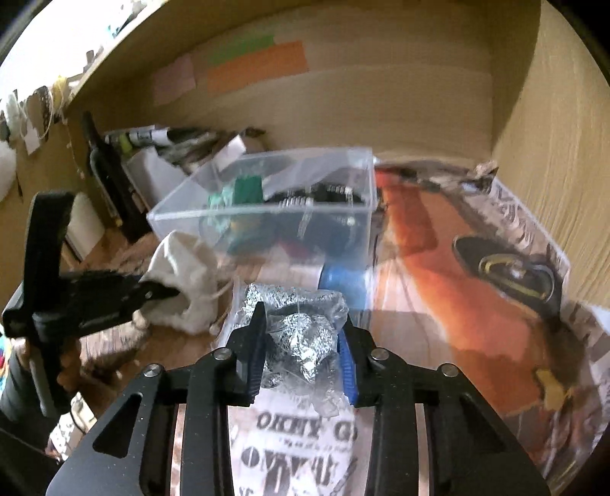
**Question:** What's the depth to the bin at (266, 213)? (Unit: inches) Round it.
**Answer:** about 8 inches

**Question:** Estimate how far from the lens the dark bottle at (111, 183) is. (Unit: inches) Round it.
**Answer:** about 12 inches

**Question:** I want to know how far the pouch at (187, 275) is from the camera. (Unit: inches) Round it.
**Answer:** about 7 inches

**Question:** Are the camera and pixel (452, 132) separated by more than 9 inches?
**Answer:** yep

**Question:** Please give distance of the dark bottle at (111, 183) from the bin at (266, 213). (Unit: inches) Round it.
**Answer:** about 14 inches

